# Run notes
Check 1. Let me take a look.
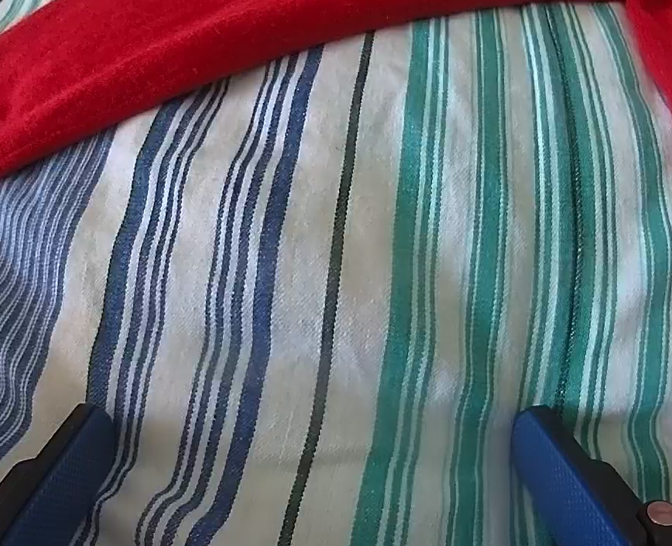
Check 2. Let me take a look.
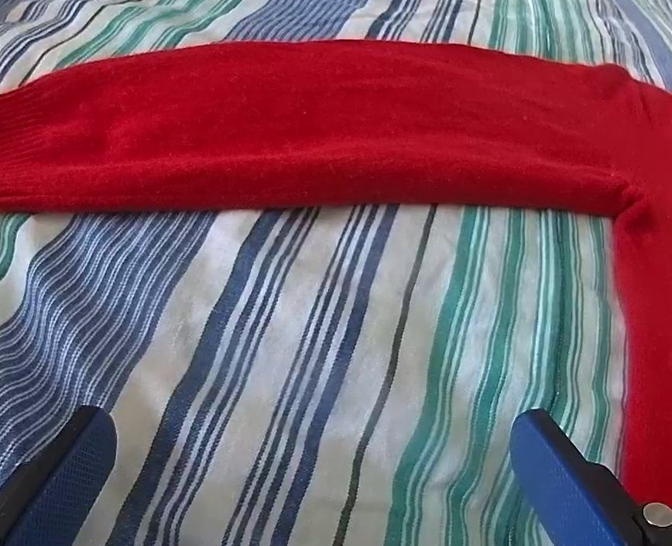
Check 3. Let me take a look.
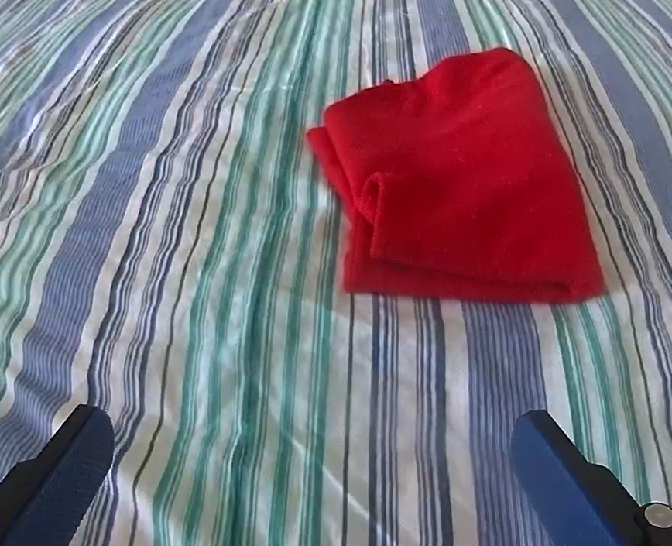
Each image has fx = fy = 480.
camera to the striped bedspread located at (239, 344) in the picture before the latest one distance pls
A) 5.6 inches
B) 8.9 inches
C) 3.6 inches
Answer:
A
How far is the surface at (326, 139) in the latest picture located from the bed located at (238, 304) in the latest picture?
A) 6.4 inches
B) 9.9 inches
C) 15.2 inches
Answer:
A
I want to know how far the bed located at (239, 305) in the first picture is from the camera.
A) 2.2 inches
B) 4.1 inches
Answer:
B
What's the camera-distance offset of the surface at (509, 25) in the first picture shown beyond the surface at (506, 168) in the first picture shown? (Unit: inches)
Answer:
0.8 inches
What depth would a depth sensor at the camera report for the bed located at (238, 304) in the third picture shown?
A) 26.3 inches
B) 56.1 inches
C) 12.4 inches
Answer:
C
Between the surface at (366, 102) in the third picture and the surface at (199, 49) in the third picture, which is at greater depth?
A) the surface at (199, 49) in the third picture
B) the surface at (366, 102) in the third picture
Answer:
A
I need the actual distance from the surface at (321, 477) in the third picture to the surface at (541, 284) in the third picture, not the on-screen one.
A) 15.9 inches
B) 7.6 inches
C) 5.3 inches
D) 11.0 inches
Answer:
B
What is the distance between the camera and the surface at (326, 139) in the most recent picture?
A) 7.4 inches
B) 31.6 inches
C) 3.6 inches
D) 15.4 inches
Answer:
D
